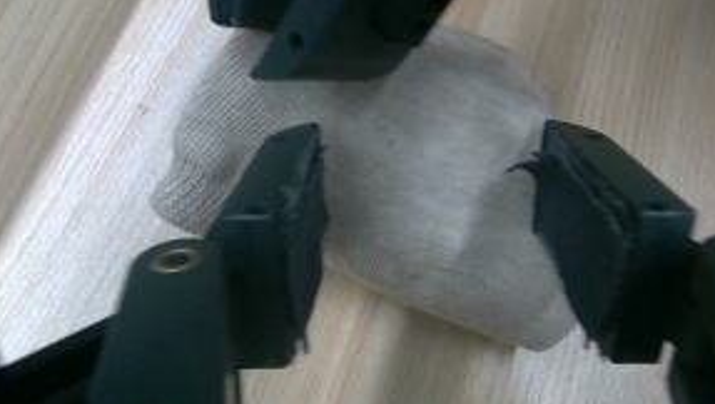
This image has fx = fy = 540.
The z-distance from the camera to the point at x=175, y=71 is 14.9 cm.
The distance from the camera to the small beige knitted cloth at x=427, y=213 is 10.7 cm.
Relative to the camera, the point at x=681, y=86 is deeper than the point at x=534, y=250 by 4.5 cm.
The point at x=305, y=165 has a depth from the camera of 8.7 cm.
